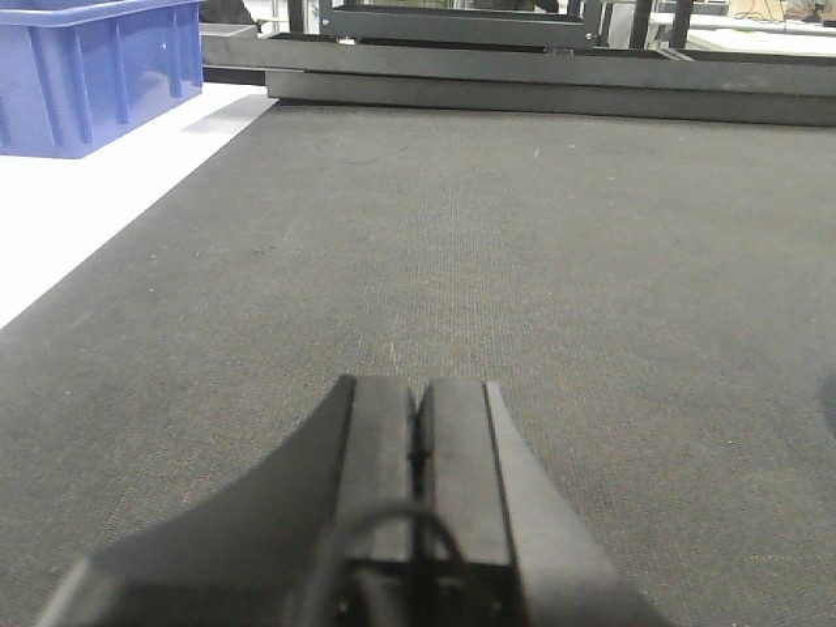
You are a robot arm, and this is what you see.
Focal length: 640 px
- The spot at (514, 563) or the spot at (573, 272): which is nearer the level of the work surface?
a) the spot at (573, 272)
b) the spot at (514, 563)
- a
